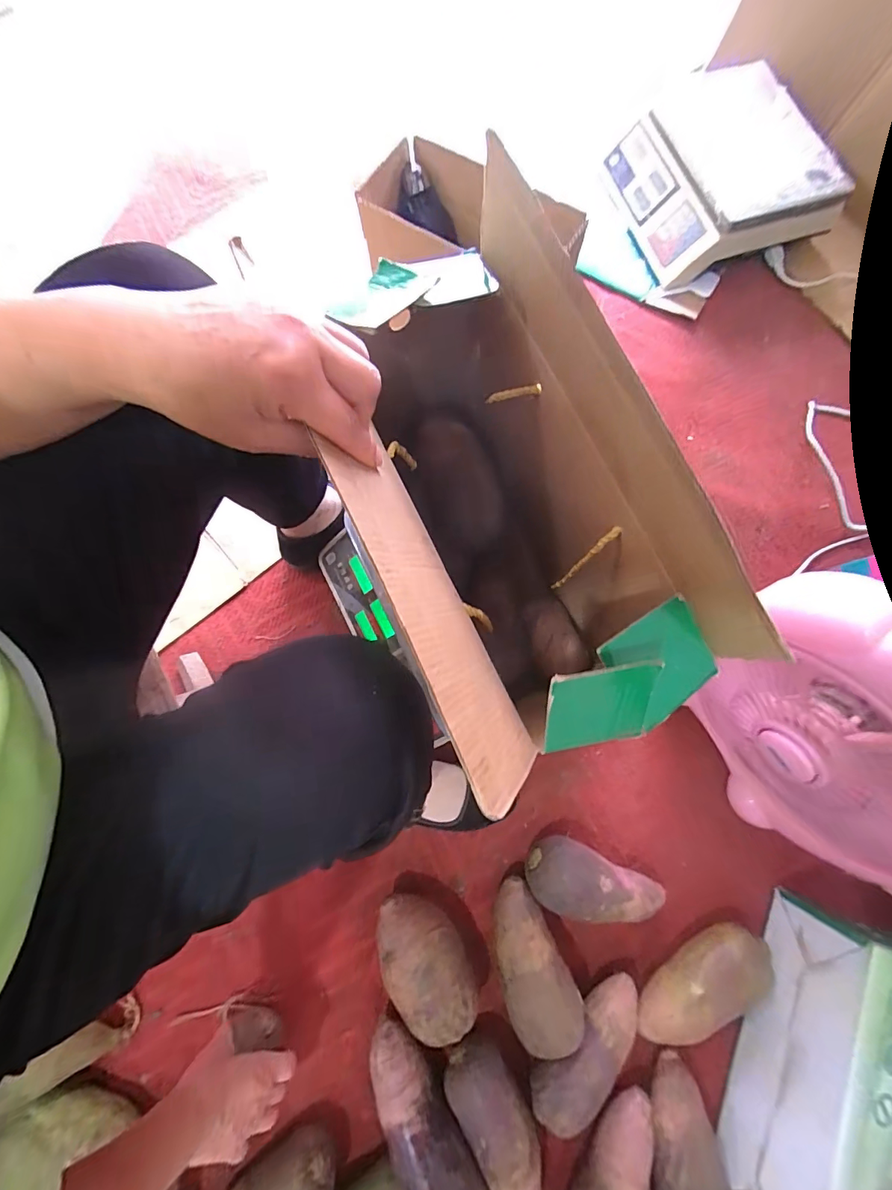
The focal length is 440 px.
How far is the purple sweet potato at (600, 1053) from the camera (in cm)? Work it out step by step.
Edges: (637, 990), (538, 1122)
Real size ≈ 19.2 cm
Size in pixels = √((637 - 538)² + (1122 - 990)²) = 165 px
Depth = focal length · real size / size in pixels = 440 · 19.2 / 165 = 51.2 cm
